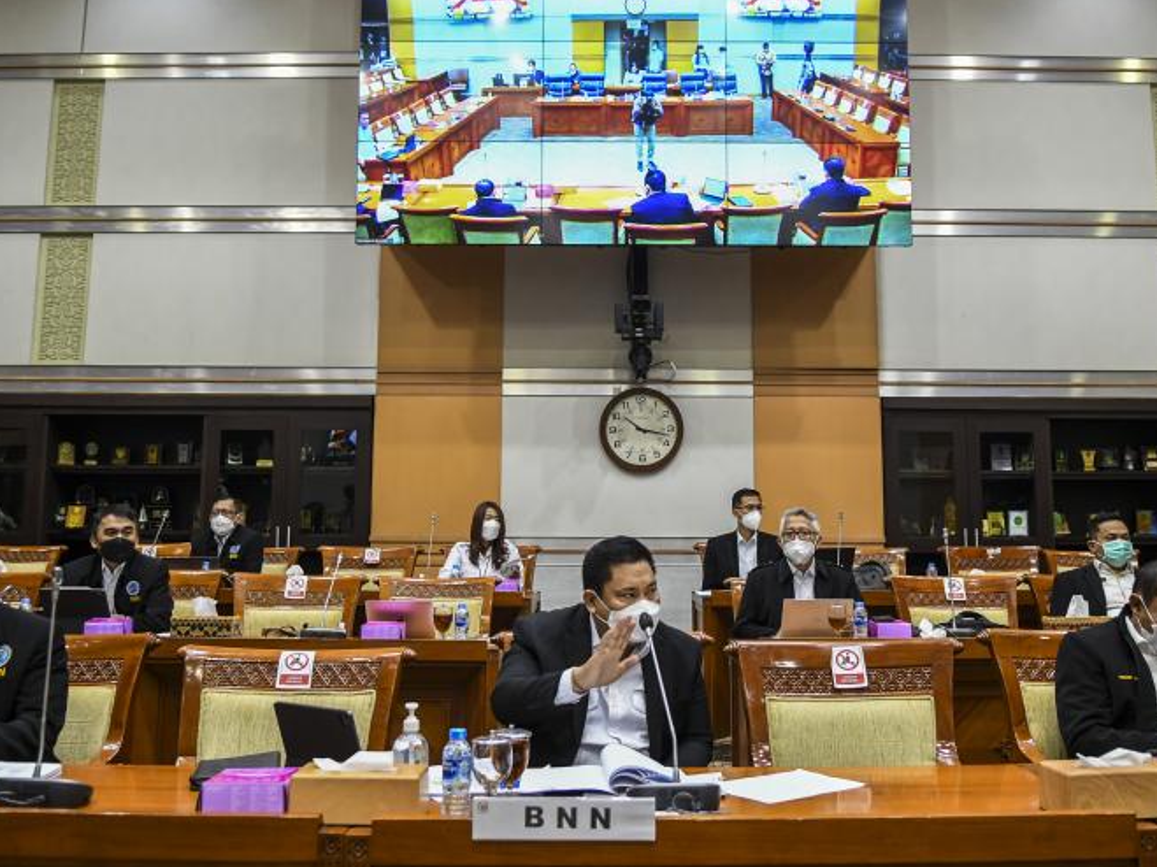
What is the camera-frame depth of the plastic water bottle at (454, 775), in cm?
200.4
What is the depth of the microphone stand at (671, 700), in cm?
183.5
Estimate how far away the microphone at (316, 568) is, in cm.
436.7
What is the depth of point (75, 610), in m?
4.508
